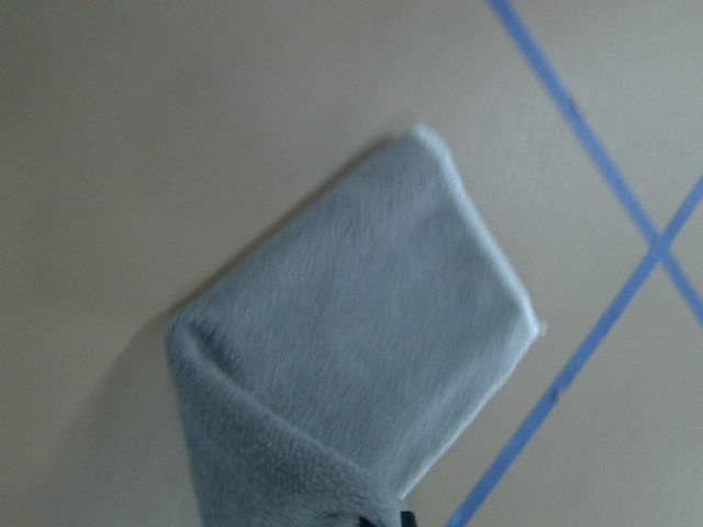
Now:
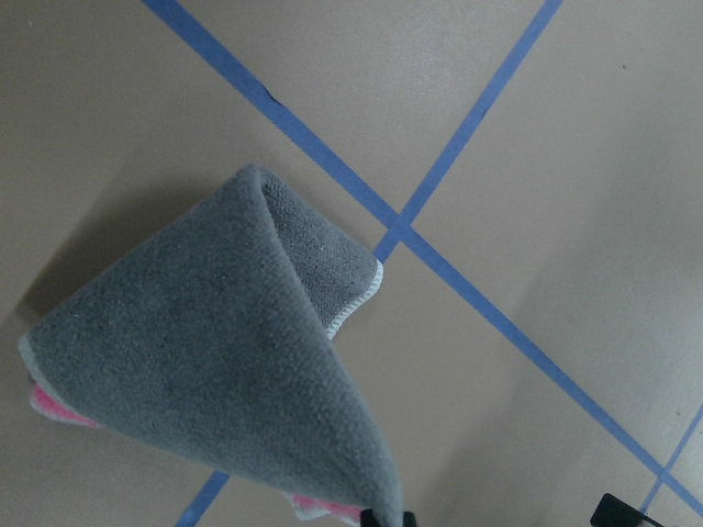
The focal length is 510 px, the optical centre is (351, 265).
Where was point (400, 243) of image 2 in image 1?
[659, 263]
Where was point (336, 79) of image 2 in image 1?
[620, 105]
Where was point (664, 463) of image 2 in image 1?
out of view
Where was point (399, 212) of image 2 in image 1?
[660, 233]
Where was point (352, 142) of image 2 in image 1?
[627, 161]
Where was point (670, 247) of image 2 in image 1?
out of view
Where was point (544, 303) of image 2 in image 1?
out of view
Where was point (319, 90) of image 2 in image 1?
[606, 113]
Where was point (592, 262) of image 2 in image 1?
out of view
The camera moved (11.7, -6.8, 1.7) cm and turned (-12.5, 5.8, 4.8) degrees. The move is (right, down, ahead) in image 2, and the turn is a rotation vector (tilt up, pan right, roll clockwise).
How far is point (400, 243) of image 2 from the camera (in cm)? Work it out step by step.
Same point in image 1: (659, 263)
Lens distortion: small
Corrected for the turn = (659, 263) rotated by (12.5, -5.8, -4.8) degrees = (594, 130)
Shift in x = 594 - 400 = 194 px
Pixels from centre = 594 - 351 = 243 px
Depth = (focal length · move right - pixels from centre · move ahead) / shift = (510 · 11.7 - 243 · 1.7) / 194 = (5967 - 413.1) / 194 = 5553.9 / 194 = 28.6 cm
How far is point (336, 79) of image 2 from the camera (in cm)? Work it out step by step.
Same point in image 1: (620, 105)
Lens distortion: small
Corrected for the turn = (620, 105) rotated by (12.5, -5.8, -4.8) degrees = (561, -39)
Shift in x = 561 - 336 = 225 px
Pixels from centre = 561 - 351 = 210 px
Depth = (focal length · move right - pixels from centre · move ahead) / shift = (510 · 11.7 - 210 · 1.7) / 225 = (5967 - 357) / 225 = 5610 / 225 = 24.9 cm
